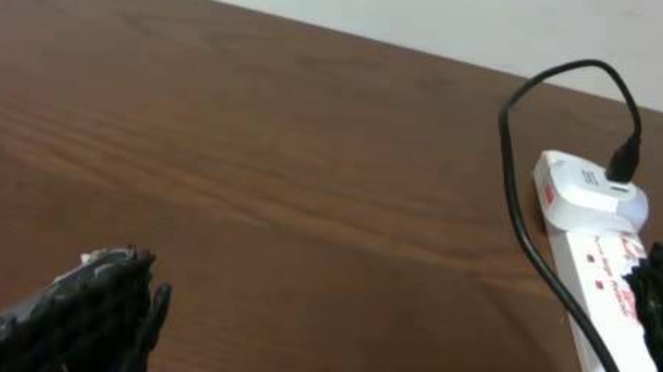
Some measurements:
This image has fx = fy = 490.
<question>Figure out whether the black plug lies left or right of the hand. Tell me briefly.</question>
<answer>I'd say right.</answer>
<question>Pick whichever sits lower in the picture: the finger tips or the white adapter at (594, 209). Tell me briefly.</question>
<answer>The finger tips are lower in the picture.</answer>
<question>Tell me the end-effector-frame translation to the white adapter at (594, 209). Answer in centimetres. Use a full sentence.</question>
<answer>Move 13.9 cm to the right, 12.0 cm down and 19.9 cm forward.</answer>
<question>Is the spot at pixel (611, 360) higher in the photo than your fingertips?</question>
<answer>No.</answer>
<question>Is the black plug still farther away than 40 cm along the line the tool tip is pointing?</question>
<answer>No</answer>
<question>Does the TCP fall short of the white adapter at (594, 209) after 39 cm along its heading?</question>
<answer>No</answer>
